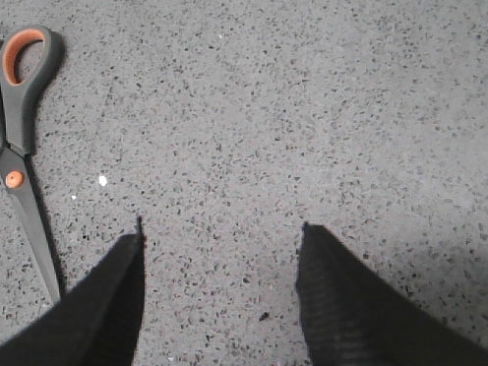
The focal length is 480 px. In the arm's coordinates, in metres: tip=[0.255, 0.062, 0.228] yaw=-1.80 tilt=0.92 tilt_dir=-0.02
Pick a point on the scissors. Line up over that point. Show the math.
Scissors: pixel (4, 120)
Spot straight below the gripper: (295, 332)
Gap right in the picture ≈ -0.163 m
Gap up in the picture ≈ 0.130 m
Picture right, in the arm's axes = (cos(yaw), sin(yaw)) = (cos(-1.80), sin(-1.80)) = (-0.227, -0.974)
Picture up, in the arm's axes = (-sin(yaw), cos(yaw)) = (0.974, -0.227)
Move = gap right × picture right + gap up × picture up = -0.163 × (-0.227, -0.974) + 0.130 × (0.974, -0.227) = (0.164, 0.129) m
Goal = tip + move = (0.255, 0.062) + (0.164, 0.129) = (0.419, 0.191) m
Length of the move = √(0.164² + 0.129²) = 0.209 m
Lined up before the move (within 0.02 m)? 0.209 ≥ 0.02, so no
